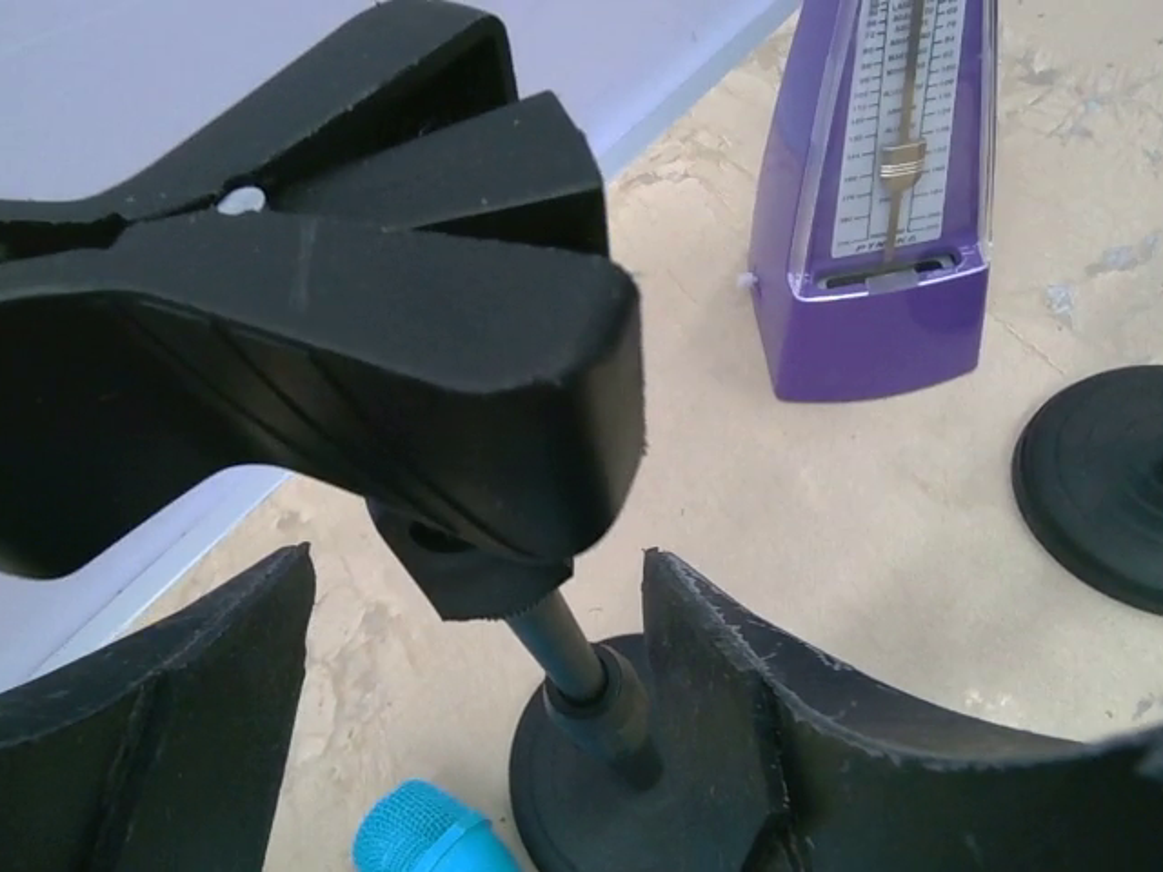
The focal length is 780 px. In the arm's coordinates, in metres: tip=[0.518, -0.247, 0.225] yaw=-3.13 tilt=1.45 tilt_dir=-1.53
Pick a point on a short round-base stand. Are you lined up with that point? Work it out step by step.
Short round-base stand: at (1145, 449)
Going straight down, the gripper lands at: (621, 765)
Offset right in the picture ~ 0.217 m
Offset up in the picture ~ 0.108 m
Picture right, in the arm's axes = (cos(yaw), sin(yaw)) = (cos(-3.13), sin(-3.13)) = (-1.000, -0.012)
Picture up, in the arm's axes = (-sin(yaw), cos(yaw)) = (0.012, -1.000)
Move = offset right * picture right + offset up * picture up = 0.217 * (-1.000, -0.012) + 0.108 * (0.012, -1.000) = (-0.216, -0.111) m
Goal = tip + move = (0.518, -0.247) + (-0.216, -0.111) = (0.302, -0.358) m
Length of the move = sqrt((-0.216)**2 + (-0.111)**2) = 0.243 m
Lined up (within 0.02 m)? 0.243 >= 0.02, so no
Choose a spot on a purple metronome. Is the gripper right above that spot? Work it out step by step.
Purple metronome: at (867, 262)
Going straight down, the gripper lands at: (621, 765)
Offset right in the picture ~ 0.125 m
Offset up in the picture ~ 0.181 m
Picture right, in the arm's axes = (cos(yaw), sin(yaw)) = (cos(-3.13), sin(-3.13)) = (-1.000, -0.012)
Picture up, in the arm's axes = (-sin(yaw), cos(yaw)) = (0.012, -1.000)
Move = offset right * picture right + offset up * picture up = 0.125 * (-1.000, -0.012) + 0.181 * (0.012, -1.000) = (-0.123, -0.182) m
Goal = tip + move = (0.518, -0.247) + (-0.123, -0.182) = (0.395, -0.429) m
Length of the move = sqrt((-0.123)**2 + (-0.182)**2) = 0.220 m
Lined up (within 0.02 m)? 0.220 >= 0.02, so no
